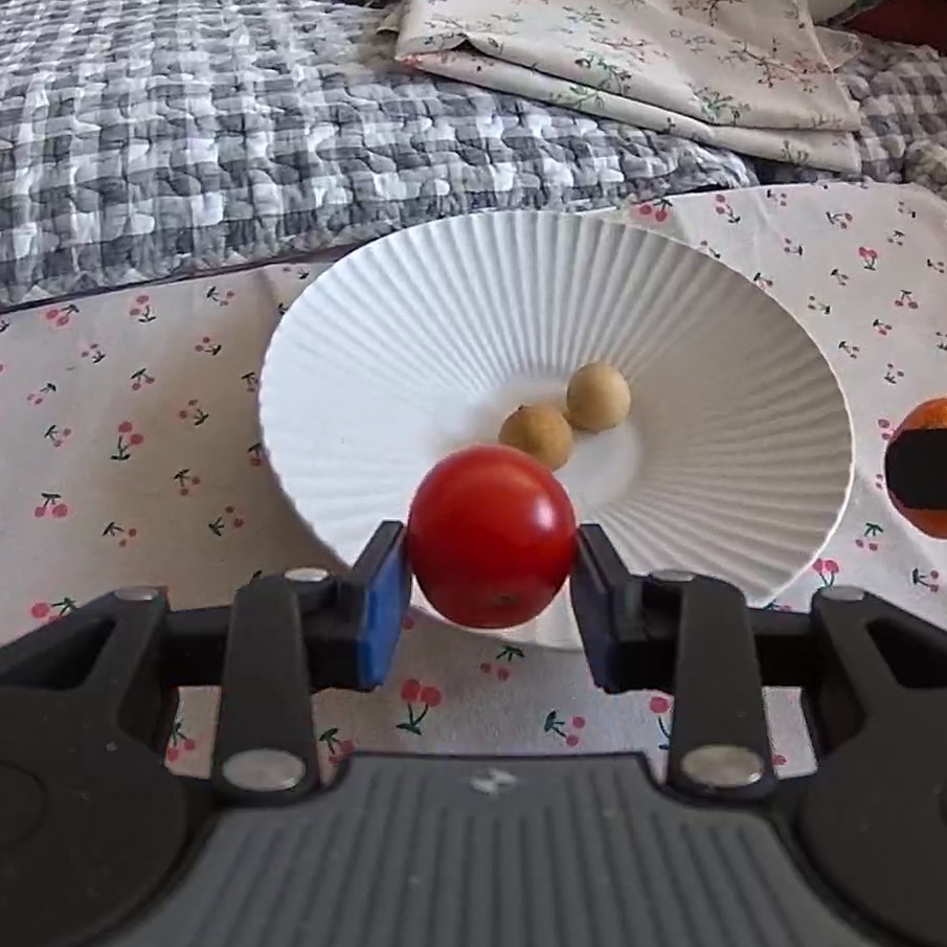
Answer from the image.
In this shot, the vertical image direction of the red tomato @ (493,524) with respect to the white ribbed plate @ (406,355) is down.
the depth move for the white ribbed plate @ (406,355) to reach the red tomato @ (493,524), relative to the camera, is closer
